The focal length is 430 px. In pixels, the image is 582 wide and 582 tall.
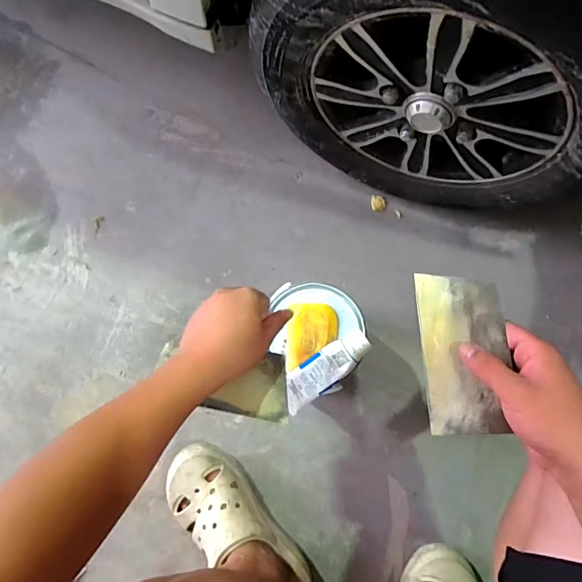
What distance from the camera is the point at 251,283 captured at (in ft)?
2.495

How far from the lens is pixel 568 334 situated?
0.741 m

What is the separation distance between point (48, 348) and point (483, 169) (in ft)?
2.472

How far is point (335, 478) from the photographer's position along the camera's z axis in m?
0.713

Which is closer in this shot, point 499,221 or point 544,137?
point 544,137

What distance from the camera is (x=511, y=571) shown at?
0.432 meters

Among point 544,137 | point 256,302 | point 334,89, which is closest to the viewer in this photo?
point 256,302

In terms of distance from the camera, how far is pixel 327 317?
59.8cm

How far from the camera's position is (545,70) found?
0.426 meters

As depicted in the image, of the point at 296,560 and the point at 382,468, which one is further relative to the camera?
the point at 382,468

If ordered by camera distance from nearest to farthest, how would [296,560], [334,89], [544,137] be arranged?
[544,137], [334,89], [296,560]

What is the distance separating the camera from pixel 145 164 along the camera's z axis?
0.800 metres

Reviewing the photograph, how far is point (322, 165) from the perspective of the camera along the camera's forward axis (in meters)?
0.795

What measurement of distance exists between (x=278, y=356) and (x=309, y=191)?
0.419 m

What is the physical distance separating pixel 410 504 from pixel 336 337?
329 mm

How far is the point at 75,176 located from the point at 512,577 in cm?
86.9

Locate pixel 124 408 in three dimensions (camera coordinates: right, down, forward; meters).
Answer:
(-0.126, 0.089, 0.329)

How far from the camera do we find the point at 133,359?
0.748m

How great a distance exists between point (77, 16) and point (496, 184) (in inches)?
32.77

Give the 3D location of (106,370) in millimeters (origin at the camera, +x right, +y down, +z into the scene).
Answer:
(-313, 136, 736)

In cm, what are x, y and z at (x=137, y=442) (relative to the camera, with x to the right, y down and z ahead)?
(-11.5, 11.4, 32.5)

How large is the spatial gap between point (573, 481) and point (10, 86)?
104.8 centimetres

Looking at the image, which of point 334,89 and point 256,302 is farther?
point 334,89
